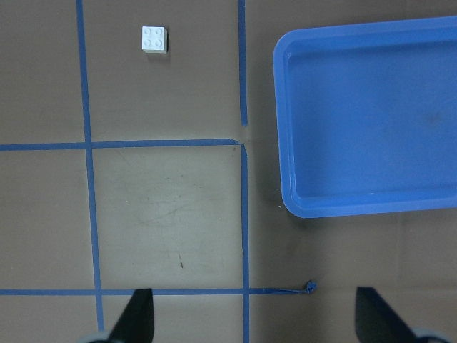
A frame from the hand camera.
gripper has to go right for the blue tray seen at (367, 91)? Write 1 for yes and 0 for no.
1

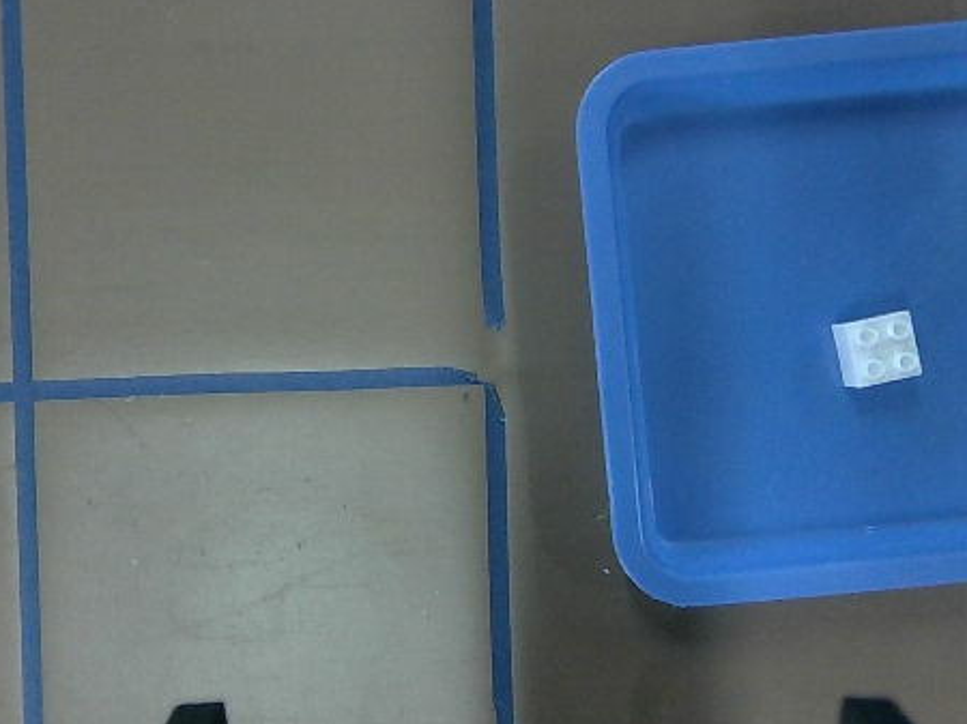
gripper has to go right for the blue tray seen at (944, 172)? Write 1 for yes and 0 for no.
1

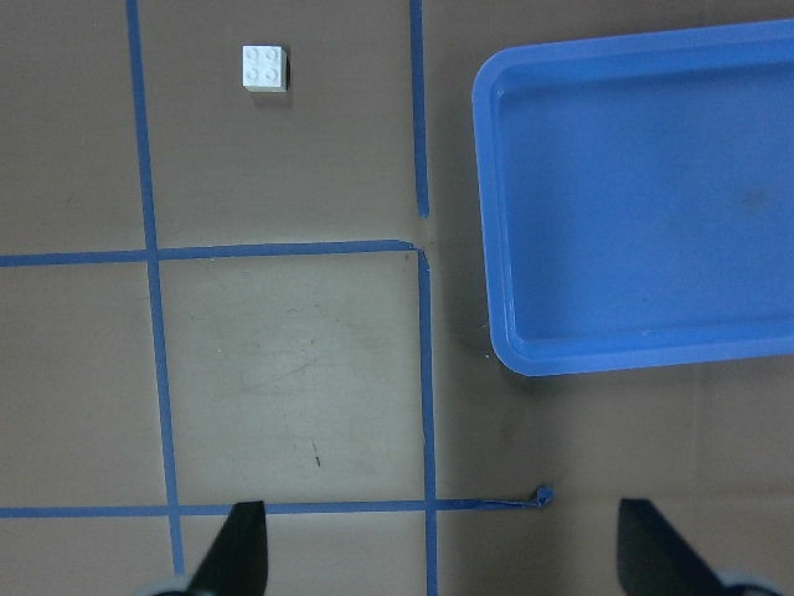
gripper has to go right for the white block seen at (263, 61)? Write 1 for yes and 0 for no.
0

